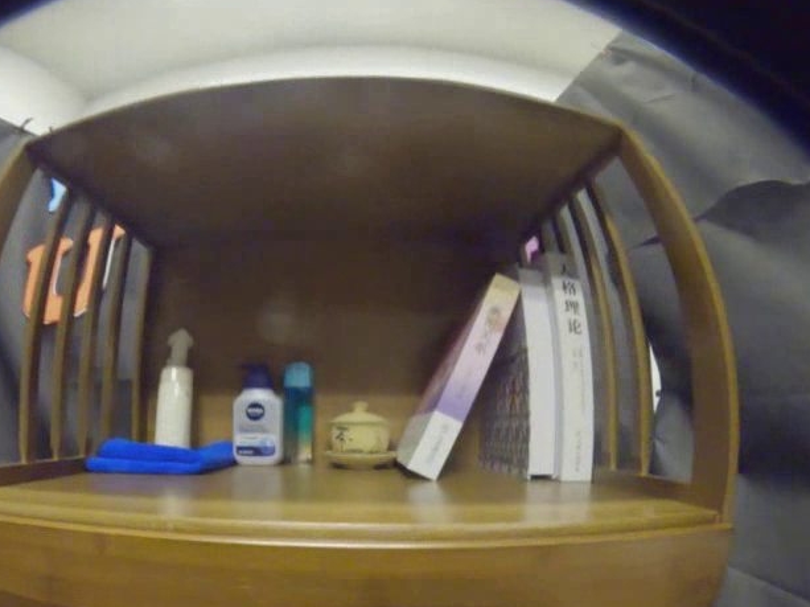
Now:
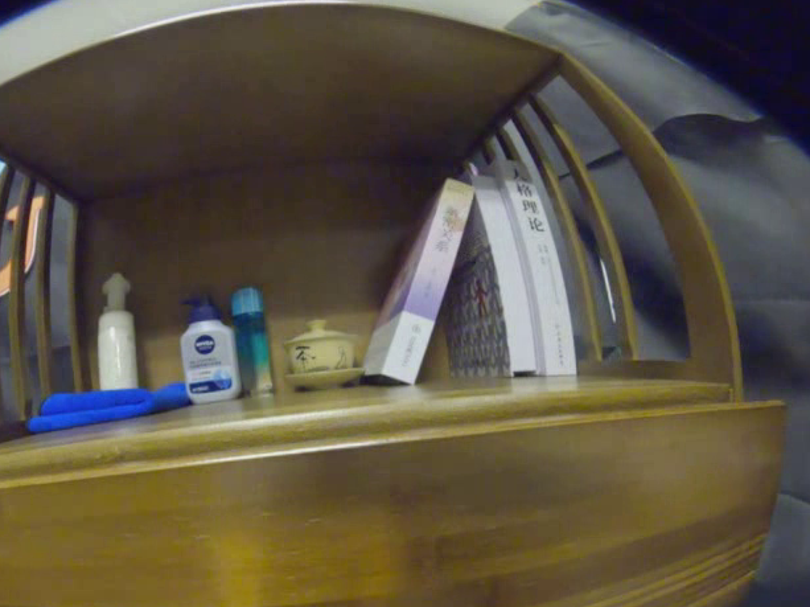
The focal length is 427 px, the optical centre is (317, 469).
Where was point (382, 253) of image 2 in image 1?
[429, 337]
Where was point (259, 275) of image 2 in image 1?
[313, 347]
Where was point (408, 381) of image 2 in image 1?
[431, 477]
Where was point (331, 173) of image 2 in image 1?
[393, 250]
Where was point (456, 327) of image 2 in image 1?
[488, 420]
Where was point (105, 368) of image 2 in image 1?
[161, 419]
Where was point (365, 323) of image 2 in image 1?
[403, 408]
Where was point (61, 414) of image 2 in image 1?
[117, 459]
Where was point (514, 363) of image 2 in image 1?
[533, 466]
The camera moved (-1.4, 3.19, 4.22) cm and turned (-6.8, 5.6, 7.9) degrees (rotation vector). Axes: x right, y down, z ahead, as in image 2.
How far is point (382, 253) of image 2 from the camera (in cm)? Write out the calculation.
Same point in image 1: (429, 337)
Lens distortion: too large to triangulate
Estimated depth ~ 44.9 cm
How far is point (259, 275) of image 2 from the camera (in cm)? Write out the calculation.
Same point in image 1: (313, 347)
Lens distortion: too large to triangulate
Estimated depth ~ 45.3 cm
